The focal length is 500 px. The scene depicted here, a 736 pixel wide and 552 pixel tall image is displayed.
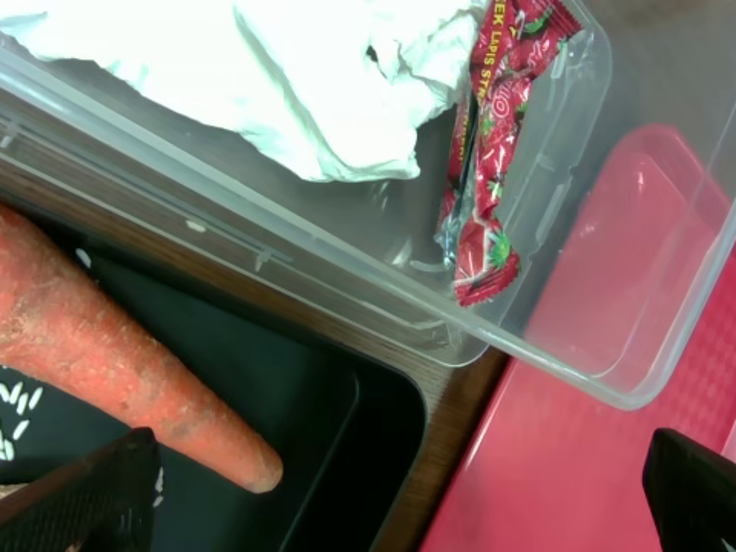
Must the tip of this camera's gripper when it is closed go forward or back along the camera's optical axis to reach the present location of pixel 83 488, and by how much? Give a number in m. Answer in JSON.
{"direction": "back", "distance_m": 0.019}

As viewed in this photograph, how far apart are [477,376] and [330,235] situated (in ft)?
0.367

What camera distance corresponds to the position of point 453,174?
196 millimetres

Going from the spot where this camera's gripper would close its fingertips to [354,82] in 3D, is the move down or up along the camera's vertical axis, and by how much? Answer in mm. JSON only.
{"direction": "up", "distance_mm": 94}

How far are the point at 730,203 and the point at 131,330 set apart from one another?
199 millimetres

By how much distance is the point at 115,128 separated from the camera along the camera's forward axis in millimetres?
168

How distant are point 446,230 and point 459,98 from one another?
0.050 m

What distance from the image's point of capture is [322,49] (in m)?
0.146

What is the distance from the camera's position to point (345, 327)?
21.6 cm

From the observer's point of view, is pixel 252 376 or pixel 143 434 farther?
pixel 252 376

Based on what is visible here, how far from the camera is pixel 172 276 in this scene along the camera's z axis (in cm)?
17.2

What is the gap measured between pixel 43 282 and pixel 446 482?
20.4 cm

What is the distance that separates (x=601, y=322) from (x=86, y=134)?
0.895ft

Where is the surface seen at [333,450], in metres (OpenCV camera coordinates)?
(-0.015, 0.077, 0.221)

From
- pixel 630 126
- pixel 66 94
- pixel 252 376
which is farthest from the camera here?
pixel 630 126

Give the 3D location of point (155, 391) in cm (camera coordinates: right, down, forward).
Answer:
(-6.5, 3.6, 15.9)

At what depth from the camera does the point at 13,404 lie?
6.51 inches

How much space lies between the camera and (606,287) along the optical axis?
289 millimetres

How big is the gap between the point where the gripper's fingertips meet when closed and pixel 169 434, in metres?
0.101

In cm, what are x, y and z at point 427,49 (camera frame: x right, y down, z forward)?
(2.1, -8.0, 17.5)

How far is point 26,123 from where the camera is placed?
0.158 meters

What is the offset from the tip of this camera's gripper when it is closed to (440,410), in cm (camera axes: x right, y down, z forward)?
(3.0, 3.4, 15.4)

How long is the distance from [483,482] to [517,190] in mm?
157

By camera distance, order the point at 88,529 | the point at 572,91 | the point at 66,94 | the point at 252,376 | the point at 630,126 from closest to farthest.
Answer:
the point at 88,529 < the point at 66,94 < the point at 252,376 < the point at 572,91 < the point at 630,126

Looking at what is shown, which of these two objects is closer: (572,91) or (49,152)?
(49,152)

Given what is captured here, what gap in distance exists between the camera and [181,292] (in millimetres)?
183

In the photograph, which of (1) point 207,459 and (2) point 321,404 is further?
(2) point 321,404
